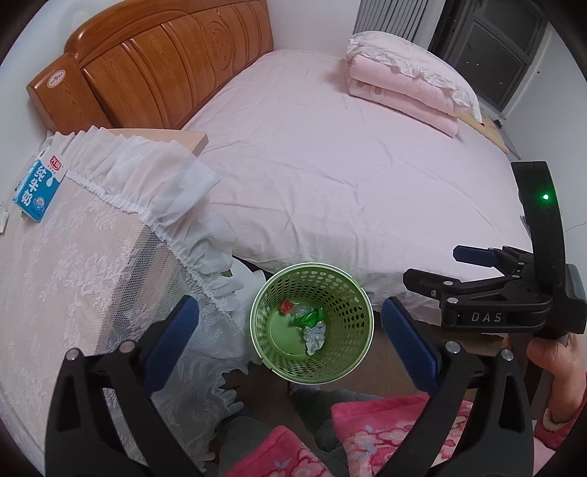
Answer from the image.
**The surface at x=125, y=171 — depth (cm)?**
20.6 centimetres, roughly.

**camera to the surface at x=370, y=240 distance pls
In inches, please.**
Maybe 22.1 inches.

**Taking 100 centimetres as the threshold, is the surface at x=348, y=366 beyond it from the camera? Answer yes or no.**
no

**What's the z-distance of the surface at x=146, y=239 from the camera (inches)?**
It's roughly 7.7 inches from the lens.

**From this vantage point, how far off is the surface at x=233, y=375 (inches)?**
Around 31.7 inches.

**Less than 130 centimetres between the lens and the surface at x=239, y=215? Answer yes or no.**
yes

